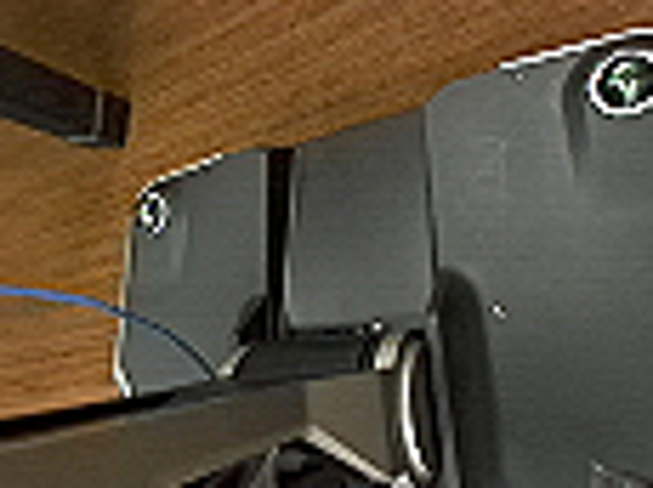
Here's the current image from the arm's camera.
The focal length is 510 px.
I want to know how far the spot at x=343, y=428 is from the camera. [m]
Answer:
About 0.313 meters.
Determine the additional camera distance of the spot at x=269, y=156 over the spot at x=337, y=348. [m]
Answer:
About 0.217 meters.
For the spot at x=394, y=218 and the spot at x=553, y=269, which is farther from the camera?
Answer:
The spot at x=394, y=218.
